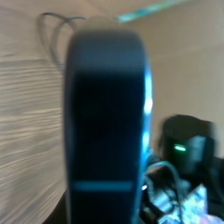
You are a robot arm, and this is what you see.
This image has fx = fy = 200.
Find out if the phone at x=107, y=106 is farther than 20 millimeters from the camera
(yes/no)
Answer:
Yes.
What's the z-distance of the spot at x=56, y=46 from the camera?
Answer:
517 millimeters.
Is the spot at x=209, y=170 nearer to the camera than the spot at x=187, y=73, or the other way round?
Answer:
The spot at x=209, y=170.
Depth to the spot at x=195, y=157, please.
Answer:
266 millimeters.
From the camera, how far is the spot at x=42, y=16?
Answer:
482 millimeters.
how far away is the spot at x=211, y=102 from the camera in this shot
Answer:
893 millimeters.
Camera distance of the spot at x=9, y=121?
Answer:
361 millimeters.
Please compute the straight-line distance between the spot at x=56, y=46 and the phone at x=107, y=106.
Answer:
524 millimeters.
